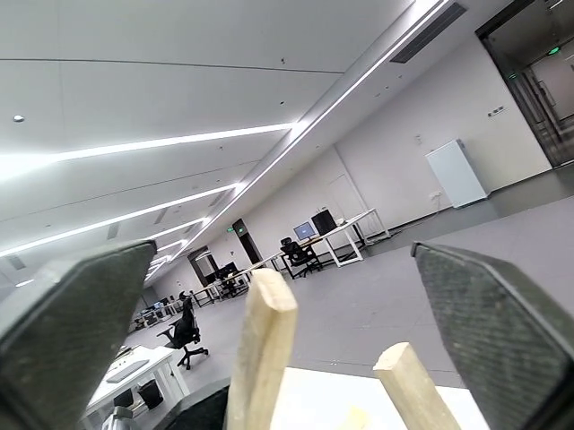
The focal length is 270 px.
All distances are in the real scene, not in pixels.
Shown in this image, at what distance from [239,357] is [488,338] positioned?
0.068m

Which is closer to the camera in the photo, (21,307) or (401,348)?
(21,307)

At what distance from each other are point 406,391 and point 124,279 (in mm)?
208

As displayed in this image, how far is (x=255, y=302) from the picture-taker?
7.4 cm

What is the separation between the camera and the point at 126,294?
3.03 inches

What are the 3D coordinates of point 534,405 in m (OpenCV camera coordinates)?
(0.047, 0.033, 0.050)

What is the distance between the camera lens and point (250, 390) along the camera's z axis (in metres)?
0.085

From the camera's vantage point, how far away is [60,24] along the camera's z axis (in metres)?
1.525

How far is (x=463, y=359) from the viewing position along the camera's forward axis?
2.74 inches

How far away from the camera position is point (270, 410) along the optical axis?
9.2 centimetres

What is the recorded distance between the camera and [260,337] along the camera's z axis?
0.240 feet

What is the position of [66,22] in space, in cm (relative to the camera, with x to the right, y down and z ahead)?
(-126.0, -120.3, 153.8)

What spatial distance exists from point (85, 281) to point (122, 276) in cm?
1.3

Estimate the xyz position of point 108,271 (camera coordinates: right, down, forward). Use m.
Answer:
(-0.045, 0.010, 0.069)

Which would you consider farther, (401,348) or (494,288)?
(401,348)

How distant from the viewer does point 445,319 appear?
76 mm

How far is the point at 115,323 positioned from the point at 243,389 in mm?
48

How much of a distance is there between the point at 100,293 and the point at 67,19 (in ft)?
7.372

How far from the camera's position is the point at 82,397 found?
0.061 m

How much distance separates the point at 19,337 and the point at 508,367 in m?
0.093
